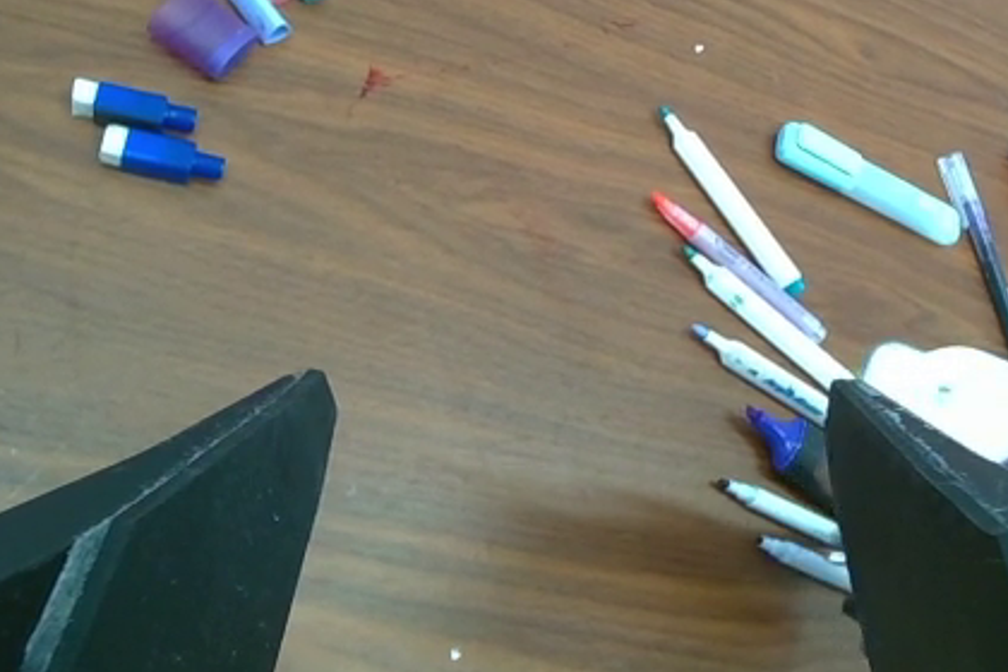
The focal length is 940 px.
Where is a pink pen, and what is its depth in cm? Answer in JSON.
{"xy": [673, 212], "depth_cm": 43.1}
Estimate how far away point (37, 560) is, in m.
0.08
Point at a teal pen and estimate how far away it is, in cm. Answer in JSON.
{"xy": [807, 150], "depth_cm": 47.6}
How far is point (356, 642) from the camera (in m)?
0.31
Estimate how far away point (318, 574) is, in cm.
31.3
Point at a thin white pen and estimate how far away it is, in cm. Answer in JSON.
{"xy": [690, 145], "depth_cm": 45.0}
